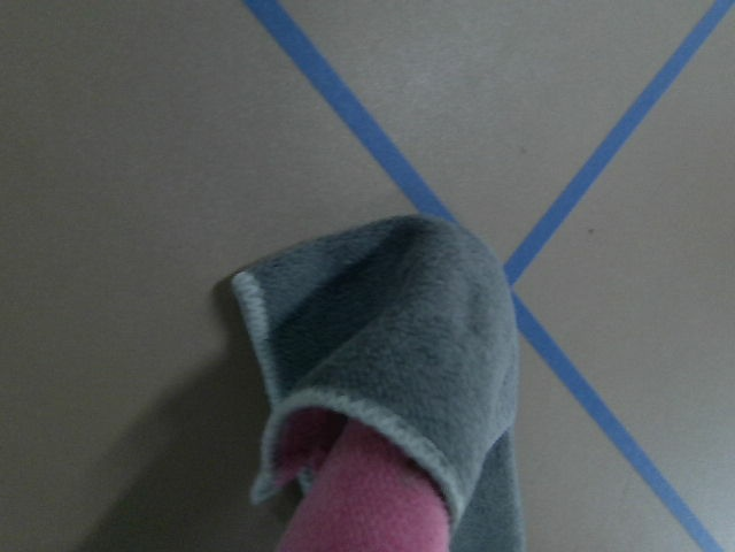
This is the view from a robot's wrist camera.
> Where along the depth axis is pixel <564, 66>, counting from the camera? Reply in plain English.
Along the camera's viewing axis, pixel <564, 66> is 9.4 in out.
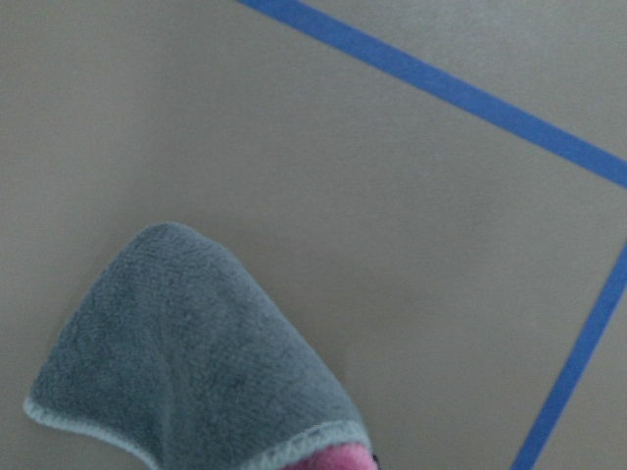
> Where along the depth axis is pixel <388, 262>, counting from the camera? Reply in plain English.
Along the camera's viewing axis, pixel <388, 262> is 7.5 in out.
